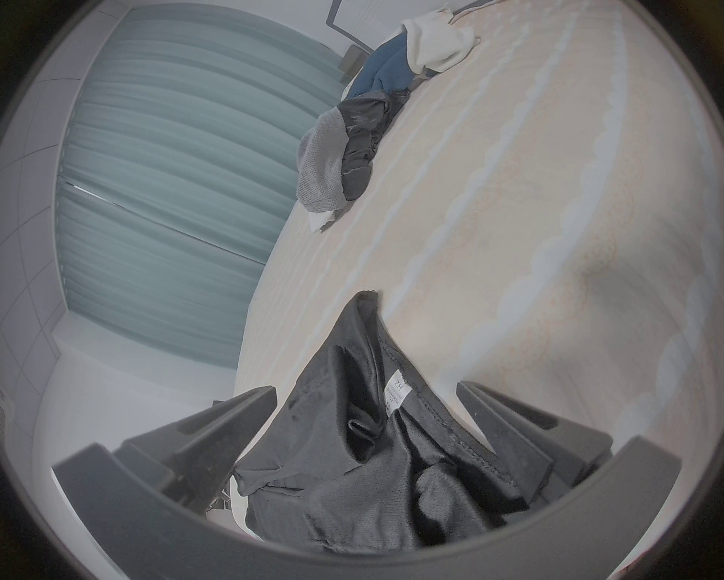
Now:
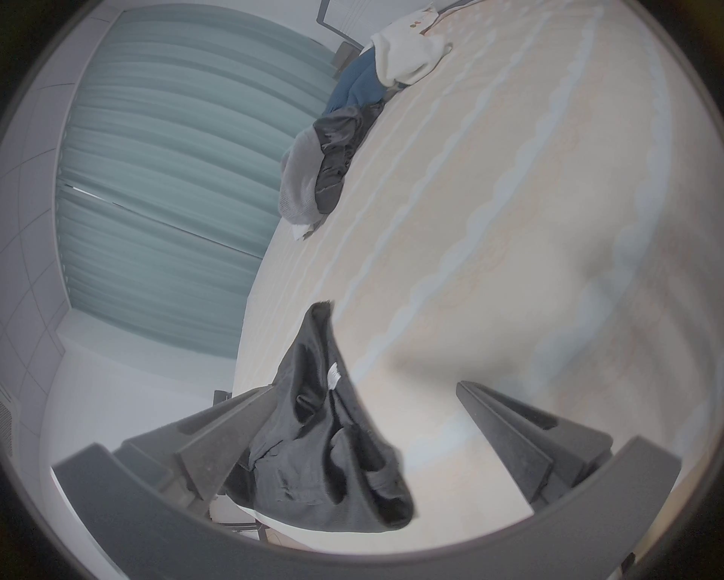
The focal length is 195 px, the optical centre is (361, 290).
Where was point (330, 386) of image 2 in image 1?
[392, 405]
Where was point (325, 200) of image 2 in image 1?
[352, 183]
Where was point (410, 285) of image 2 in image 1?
[520, 252]
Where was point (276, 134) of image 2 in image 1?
[281, 136]
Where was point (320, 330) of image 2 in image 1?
[367, 328]
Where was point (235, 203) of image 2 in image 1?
[238, 206]
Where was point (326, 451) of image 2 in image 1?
[411, 501]
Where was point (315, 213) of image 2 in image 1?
[340, 197]
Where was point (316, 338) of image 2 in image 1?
[364, 338]
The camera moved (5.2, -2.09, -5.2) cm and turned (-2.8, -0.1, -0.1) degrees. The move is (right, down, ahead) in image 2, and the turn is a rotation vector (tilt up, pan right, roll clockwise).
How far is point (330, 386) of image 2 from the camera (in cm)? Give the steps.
Match in image 1: (392, 405)
Lens distortion: too large to triangulate
Depth ≈ 18.0 cm
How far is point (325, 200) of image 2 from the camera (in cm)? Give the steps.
Match in image 1: (352, 183)
Lens distortion: too large to triangulate
Depth ≈ 32.2 cm
